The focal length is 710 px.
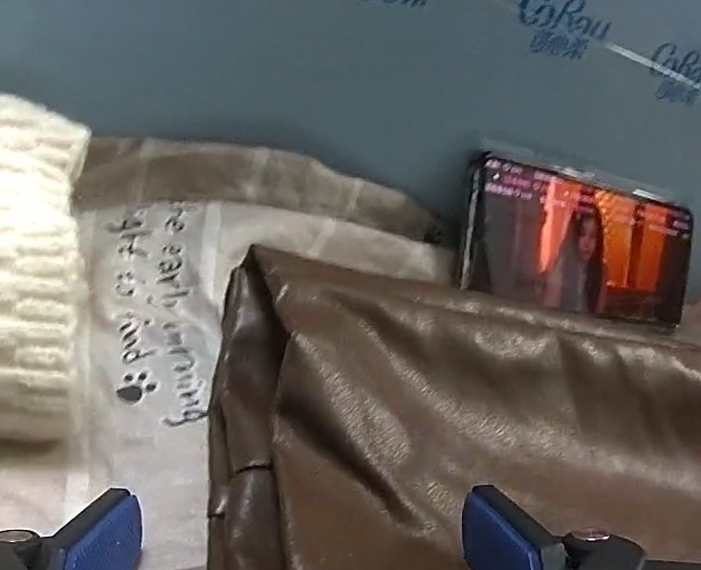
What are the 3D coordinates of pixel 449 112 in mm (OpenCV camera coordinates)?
(44, -77, 311)

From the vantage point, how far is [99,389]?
0.189m

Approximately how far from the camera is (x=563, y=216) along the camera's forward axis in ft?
1.103

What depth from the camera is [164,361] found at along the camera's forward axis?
20.8 cm

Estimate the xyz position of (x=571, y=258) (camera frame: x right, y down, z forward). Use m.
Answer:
(0.108, -0.014, 0.339)

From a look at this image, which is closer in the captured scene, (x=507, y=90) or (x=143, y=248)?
(x=143, y=248)

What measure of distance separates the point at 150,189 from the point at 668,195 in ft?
0.928

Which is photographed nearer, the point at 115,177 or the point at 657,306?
the point at 115,177

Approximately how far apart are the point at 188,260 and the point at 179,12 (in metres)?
0.097

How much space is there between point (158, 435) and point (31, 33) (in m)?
0.163

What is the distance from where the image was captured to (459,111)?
312mm

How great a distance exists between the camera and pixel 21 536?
0.306 feet

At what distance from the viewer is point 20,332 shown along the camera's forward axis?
5.84 inches

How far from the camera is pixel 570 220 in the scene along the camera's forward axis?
1.108 feet

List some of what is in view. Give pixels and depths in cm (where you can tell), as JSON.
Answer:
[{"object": "shiny brown garment", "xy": [494, 434]}, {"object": "blue foam board", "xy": [399, 4], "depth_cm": 27.8}, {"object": "phone", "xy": [575, 252], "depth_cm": 33.9}]

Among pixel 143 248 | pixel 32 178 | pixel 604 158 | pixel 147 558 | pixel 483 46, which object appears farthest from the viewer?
pixel 604 158

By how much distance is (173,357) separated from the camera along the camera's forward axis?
0.210m

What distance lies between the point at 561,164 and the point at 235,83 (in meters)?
0.168
